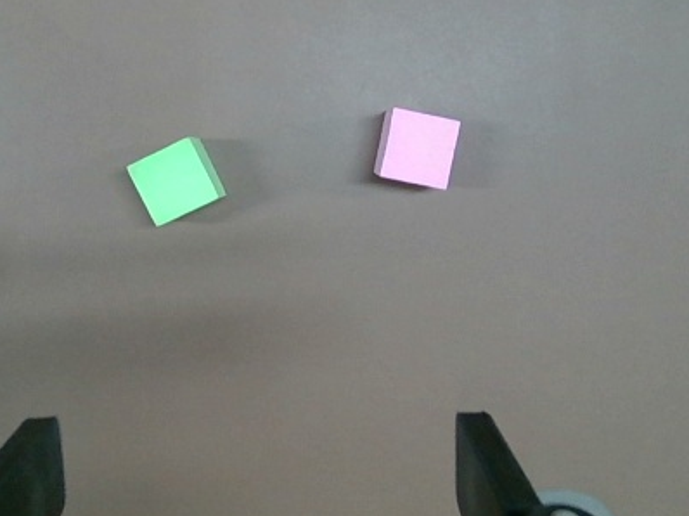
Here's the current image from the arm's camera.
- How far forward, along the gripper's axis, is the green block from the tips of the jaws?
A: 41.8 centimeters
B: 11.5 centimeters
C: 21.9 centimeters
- A
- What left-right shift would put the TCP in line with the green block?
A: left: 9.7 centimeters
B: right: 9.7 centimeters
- A
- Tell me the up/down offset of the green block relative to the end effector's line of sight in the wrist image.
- Up: 0.9 centimeters.
